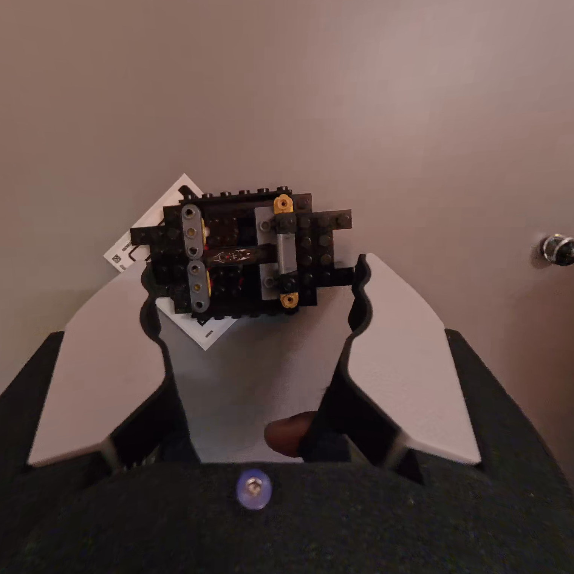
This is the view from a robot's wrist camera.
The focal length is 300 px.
**I need to know: is the surface at (416, 258) nearer the camera than the grey bench at (328, 73) is?**
no

**does the surface at (146, 304) exceed 12 centimeters in distance from the camera**
no

**Say how far the grey bench at (328, 73) is from the surface at (532, 276).**
~14.4 centimeters

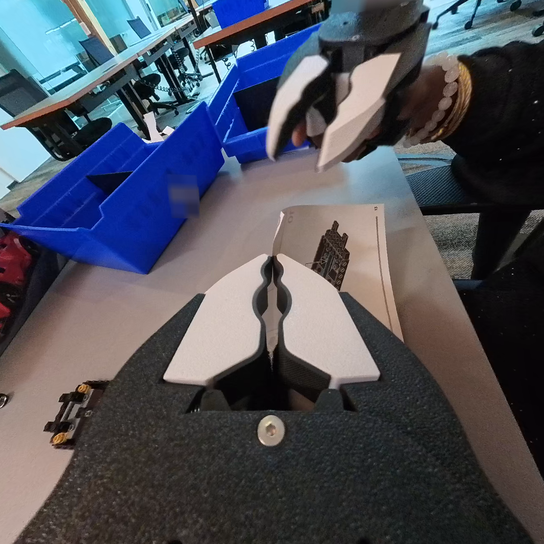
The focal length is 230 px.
**I need to know: is the surface at (540, 514) nearer the camera than the instruction booklet at (362, 244) is?**
yes

**does the blue bin at (123, 223) exceed 20 centimeters in distance from the camera**
yes

**Say how far the surface at (34, 180) is from the blue bin at (123, 223).**
~490.3 centimeters

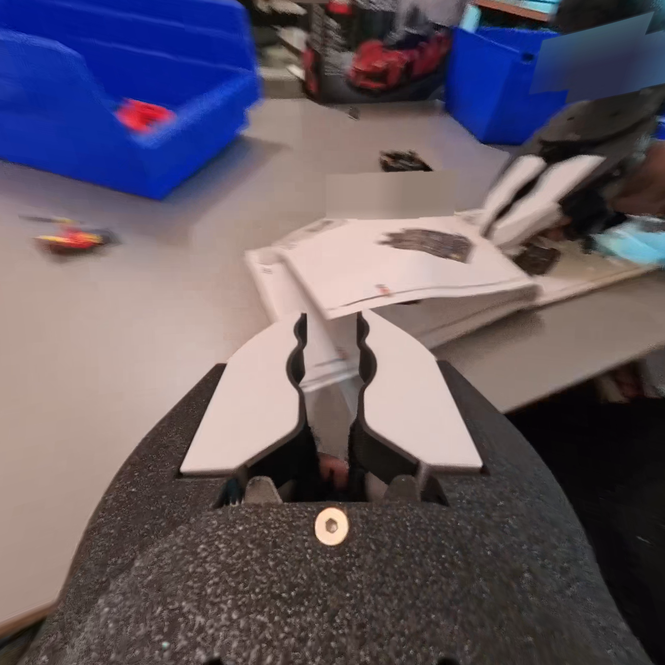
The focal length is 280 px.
**I need to know: is the surface at (162, 448) nearer the camera than the surface at (603, 460) is?**
yes

**does the surface at (615, 202) exceed 10 centimeters in distance from the camera**
yes

**Say how far the surface at (615, 202) is from the surface at (243, 47).**
~39.4 centimeters

